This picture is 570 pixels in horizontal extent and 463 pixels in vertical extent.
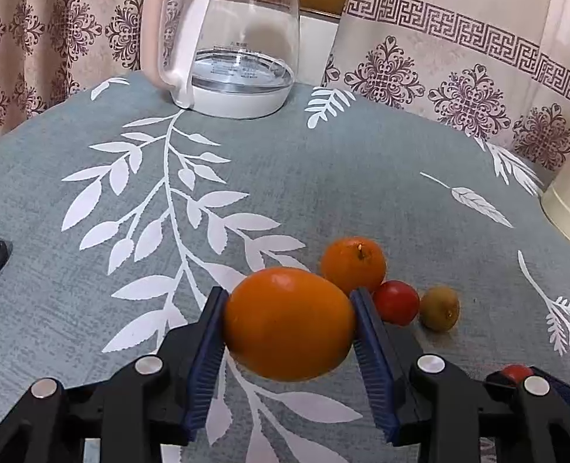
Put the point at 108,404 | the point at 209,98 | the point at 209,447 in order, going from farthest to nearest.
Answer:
the point at 209,98 > the point at 209,447 > the point at 108,404

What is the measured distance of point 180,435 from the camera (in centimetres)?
6.5

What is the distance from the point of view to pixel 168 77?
334 mm

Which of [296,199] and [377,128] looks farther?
[377,128]

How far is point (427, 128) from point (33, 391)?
19.95 inches

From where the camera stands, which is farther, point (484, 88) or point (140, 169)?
point (484, 88)

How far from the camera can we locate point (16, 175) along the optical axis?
220mm

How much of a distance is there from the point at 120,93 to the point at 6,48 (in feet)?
1.457

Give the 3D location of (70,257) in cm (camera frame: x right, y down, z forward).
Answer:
(-12.8, 1.7, 18.9)

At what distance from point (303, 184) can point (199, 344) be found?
224mm

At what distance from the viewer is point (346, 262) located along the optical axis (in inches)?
8.08

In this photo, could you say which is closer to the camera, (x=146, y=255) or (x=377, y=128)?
(x=146, y=255)

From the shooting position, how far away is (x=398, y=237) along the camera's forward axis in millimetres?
271

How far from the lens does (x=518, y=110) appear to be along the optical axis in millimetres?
478

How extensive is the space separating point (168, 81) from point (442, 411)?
36.5cm

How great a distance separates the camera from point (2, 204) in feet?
0.648

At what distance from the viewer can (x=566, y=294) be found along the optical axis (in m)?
0.256

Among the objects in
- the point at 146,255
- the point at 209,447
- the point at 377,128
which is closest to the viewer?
the point at 209,447

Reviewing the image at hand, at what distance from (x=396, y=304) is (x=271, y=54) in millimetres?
313

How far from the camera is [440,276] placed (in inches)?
9.75

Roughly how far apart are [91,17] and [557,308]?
2.445ft

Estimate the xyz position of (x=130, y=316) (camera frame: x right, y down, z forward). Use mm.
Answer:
(-81, 45, 174)

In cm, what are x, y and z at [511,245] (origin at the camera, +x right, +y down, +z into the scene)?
(21.2, 1.7, 29.2)
